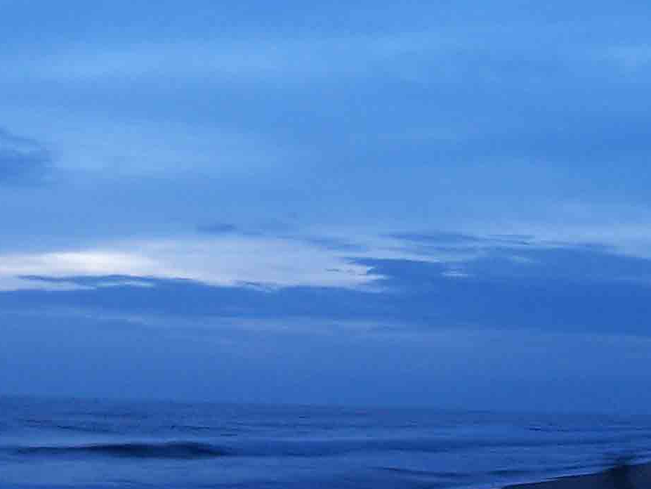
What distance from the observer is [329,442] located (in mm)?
43566

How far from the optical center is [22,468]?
27189 mm

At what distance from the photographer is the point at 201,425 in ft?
198

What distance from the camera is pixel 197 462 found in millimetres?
31172

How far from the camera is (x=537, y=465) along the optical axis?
104 feet

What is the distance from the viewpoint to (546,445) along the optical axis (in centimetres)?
4837

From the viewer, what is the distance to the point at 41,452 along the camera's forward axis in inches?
1332

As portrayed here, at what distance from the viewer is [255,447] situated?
3988 cm
